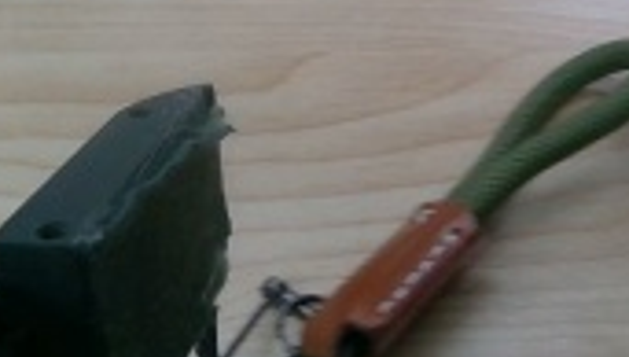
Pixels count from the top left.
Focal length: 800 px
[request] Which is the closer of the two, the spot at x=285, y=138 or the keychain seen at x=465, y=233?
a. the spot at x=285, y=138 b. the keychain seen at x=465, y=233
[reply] b.
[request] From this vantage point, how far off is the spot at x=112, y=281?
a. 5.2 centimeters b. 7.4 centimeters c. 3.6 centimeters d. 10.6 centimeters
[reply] b.
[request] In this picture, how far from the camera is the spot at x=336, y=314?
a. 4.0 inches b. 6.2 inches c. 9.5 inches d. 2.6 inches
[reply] b.
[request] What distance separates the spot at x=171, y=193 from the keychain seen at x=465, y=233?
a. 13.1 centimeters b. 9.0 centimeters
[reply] b.
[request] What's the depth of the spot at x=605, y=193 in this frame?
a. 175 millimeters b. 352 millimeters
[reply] a.
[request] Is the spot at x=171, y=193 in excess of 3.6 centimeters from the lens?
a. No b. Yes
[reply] b.
